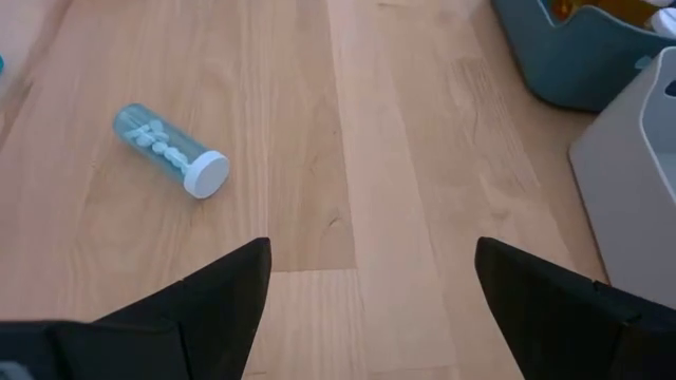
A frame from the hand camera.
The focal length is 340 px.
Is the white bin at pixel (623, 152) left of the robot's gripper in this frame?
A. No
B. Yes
A
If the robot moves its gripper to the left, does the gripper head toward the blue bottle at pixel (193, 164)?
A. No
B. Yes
B
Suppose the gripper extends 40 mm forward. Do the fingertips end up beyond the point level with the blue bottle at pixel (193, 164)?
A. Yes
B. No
B
